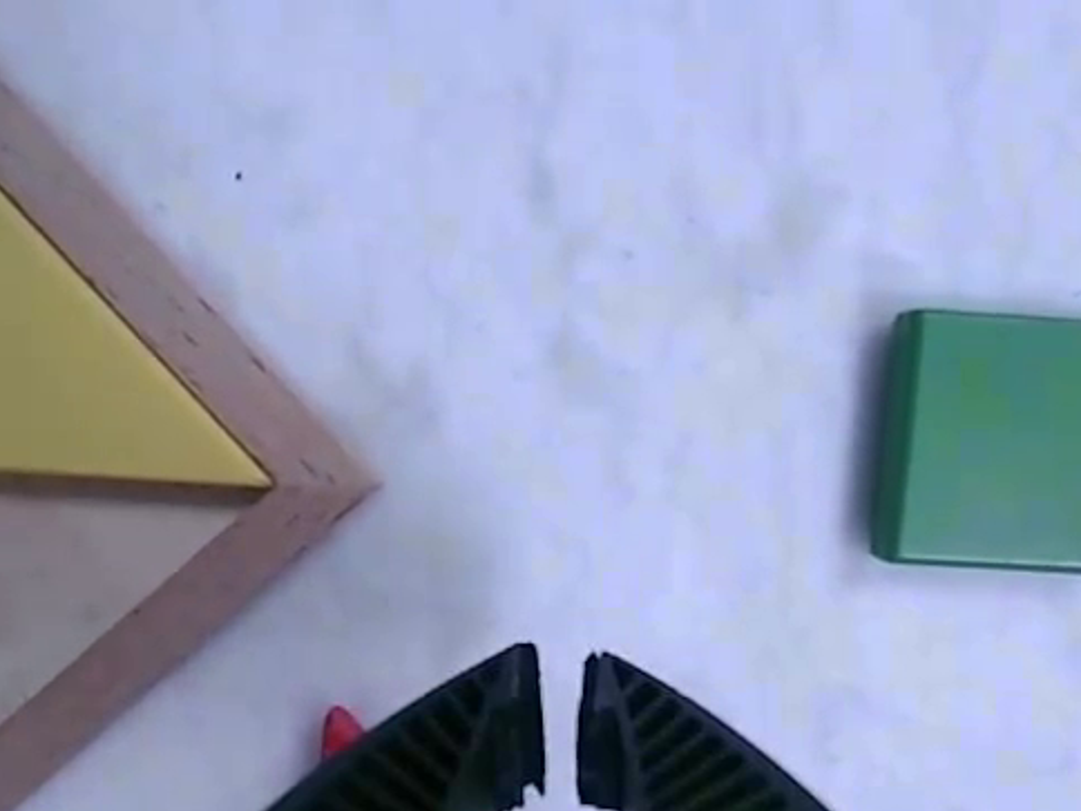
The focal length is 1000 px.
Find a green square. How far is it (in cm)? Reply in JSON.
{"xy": [1019, 439], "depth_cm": 13.8}
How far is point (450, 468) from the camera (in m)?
0.14
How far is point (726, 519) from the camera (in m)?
0.15
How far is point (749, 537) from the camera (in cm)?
14.9
